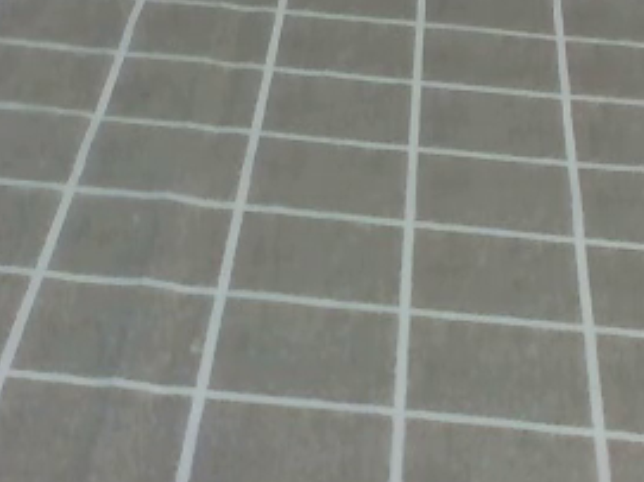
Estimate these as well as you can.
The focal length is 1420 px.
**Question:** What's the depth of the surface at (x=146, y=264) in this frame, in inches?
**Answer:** about 15.3in

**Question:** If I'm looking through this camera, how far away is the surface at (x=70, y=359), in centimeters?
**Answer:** about 35.5cm

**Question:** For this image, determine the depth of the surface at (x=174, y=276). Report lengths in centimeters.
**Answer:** about 38.4cm

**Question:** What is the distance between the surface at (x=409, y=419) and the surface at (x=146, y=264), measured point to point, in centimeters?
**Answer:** about 8.9cm

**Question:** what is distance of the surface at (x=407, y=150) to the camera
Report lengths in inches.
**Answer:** about 17.4in

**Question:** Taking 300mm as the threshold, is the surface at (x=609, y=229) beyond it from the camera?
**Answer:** yes

